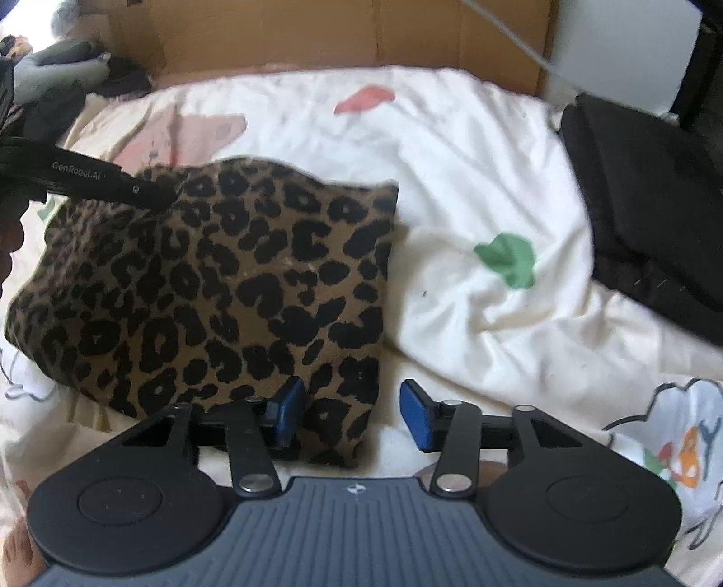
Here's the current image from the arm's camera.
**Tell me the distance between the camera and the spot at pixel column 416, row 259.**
20.8 centimetres

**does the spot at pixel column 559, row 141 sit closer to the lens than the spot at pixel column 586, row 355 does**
no

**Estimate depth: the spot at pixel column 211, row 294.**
18.4 centimetres

